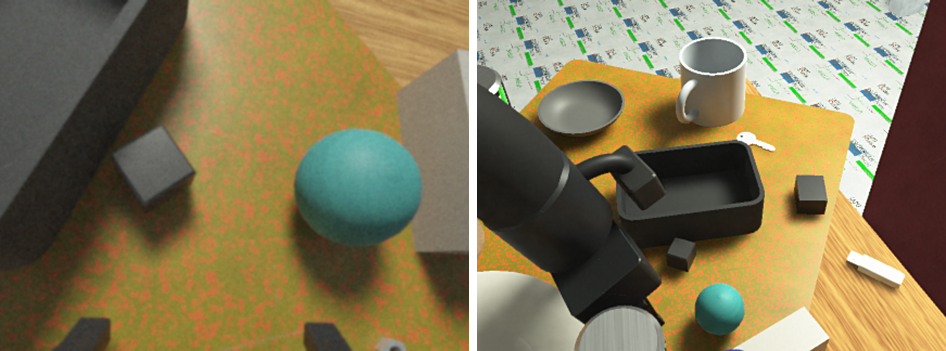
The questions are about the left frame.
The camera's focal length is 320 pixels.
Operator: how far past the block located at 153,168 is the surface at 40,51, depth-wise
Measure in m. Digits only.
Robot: 0.020
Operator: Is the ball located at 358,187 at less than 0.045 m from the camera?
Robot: No.
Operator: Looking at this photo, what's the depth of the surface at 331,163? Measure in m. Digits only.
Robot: 0.105
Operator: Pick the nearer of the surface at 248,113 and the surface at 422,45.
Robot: surface at 248,113
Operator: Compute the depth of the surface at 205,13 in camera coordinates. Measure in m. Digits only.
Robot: 0.151
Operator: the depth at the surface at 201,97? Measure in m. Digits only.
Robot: 0.140
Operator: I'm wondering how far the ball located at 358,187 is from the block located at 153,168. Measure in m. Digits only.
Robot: 0.065
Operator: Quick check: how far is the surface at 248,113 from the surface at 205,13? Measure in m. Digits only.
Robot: 0.054
